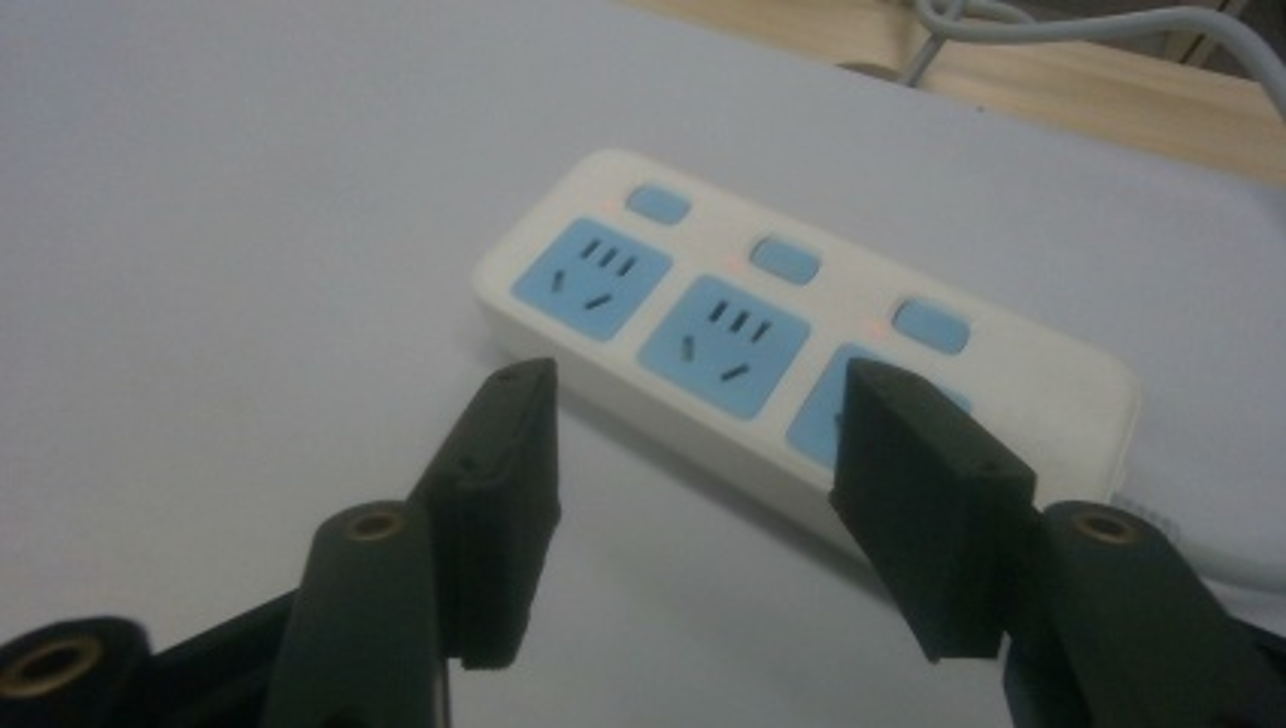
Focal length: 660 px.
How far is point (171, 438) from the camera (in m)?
0.197
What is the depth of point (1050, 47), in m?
0.311
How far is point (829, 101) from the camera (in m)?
0.264
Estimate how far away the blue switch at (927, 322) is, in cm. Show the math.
True size ≈ 1.8 cm
Opposite edges: (898, 308), (966, 342)
Size in the image = √((966 - 898)² + (342 - 308)²) = 76 px
Distance = focal length · true size / size in the image = 660 · 1.8 / 76 = 15.6 cm
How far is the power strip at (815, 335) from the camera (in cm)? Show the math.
True size ≈ 7.4 cm
Opposite edges: (748, 490), (854, 246)
Size in the image = √((854 - 748)² + (490 - 246)²) = 266 px
Distance = focal length · true size / size in the image = 660 · 7.4 / 266 = 18.4 cm
